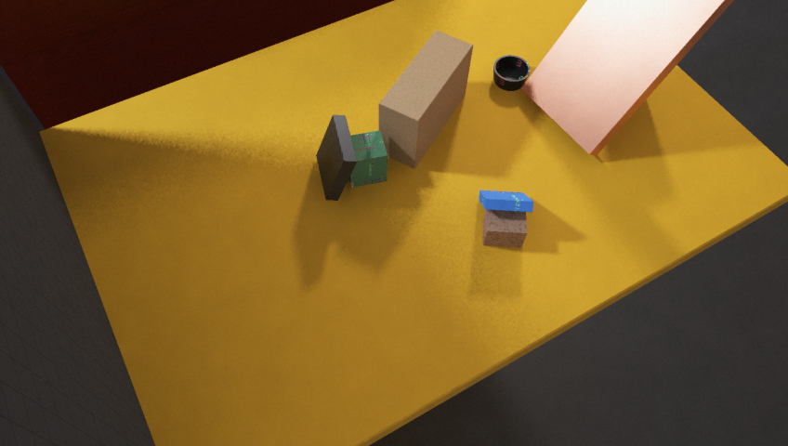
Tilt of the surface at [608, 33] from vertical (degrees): 36
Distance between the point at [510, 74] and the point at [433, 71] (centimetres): 18.6
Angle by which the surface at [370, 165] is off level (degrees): 90
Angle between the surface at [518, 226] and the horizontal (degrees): 0
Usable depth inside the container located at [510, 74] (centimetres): 2.0
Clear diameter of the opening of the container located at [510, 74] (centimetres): 4.9
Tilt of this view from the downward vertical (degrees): 32
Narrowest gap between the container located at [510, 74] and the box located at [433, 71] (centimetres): 5.1
